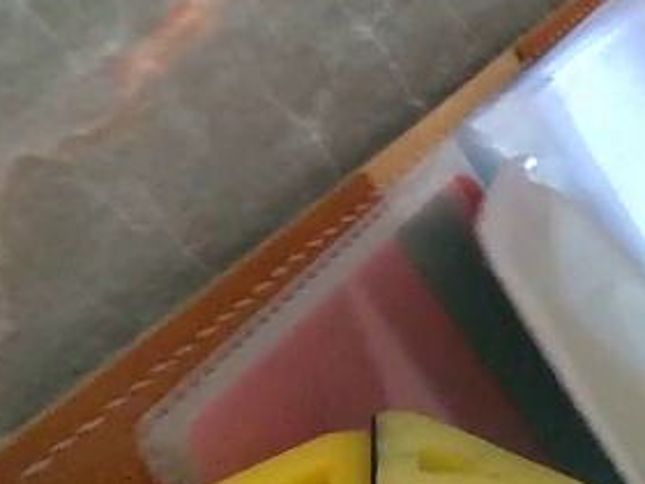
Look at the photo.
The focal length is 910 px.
How far away does the spot at pixel <84, 475> sit from the point where this was shot? Report lengths in millimeters. Just the number.
115
camera to the spot at pixel <268, 236> longer than camera to the spot at pixel <588, 40>?
No
Where along the depth axis is the spot at pixel <240, 420>, counting from the camera? Report lengths in millimeters. Just the number.
123
